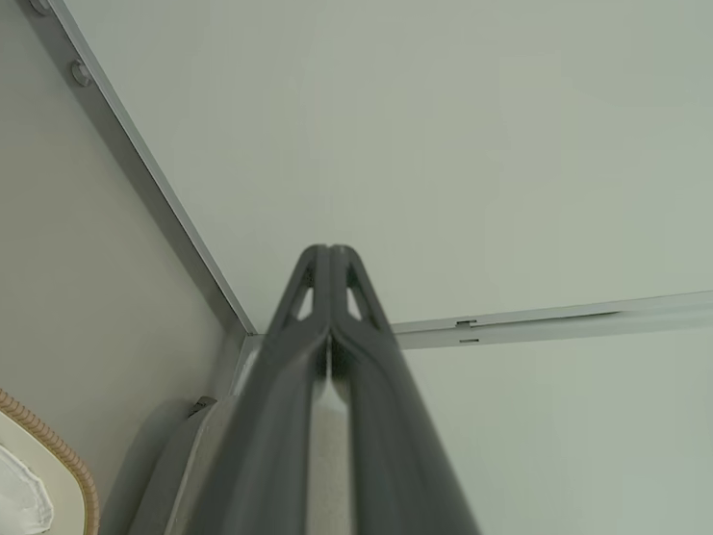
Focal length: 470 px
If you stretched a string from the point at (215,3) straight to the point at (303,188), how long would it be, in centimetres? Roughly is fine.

28

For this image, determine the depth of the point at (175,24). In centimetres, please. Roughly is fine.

59

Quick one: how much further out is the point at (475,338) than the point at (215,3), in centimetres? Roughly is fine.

30

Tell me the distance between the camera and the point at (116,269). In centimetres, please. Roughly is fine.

72

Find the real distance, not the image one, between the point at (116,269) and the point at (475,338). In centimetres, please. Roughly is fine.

63

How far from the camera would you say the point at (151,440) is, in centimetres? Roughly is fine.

72

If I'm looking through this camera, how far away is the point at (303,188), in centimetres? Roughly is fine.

72

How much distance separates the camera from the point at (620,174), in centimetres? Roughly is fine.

67

